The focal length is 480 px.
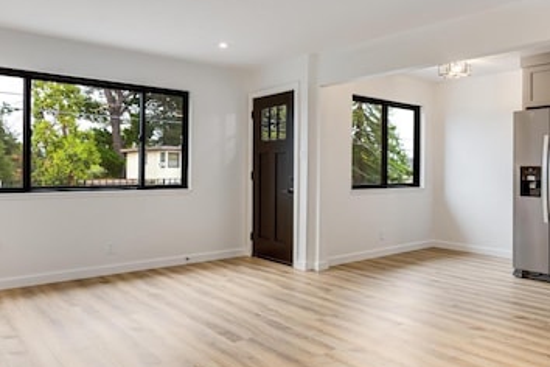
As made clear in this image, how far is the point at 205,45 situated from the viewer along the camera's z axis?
5280 millimetres

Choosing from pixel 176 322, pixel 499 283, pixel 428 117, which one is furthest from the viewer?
pixel 428 117

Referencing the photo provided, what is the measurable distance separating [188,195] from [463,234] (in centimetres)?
387

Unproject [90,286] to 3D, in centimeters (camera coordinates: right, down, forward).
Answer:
(-181, 103, 509)

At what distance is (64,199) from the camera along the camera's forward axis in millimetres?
5343

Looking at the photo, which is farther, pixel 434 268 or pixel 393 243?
pixel 393 243

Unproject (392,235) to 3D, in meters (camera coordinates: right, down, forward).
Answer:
(1.68, 0.73, 6.59)

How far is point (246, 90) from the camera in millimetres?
6590

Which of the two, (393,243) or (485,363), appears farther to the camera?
(393,243)

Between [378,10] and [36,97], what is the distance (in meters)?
3.58

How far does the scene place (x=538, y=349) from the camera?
302 cm

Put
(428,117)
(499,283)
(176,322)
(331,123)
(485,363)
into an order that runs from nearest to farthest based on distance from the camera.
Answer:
(485,363)
(176,322)
(499,283)
(331,123)
(428,117)

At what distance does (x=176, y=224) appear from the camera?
240 inches

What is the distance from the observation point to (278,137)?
6.06 meters

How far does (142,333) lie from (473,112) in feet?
17.0

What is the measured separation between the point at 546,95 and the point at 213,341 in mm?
4117

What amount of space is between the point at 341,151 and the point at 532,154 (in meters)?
2.21

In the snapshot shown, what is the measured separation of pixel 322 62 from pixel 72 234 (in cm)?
330

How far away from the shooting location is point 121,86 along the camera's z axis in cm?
565

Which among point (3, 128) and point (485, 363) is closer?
point (485, 363)

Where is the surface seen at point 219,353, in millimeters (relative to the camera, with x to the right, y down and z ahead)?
(-339, 1103, 3198)

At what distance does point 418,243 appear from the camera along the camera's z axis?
6.92 m

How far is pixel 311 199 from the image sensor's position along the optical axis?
557 centimetres
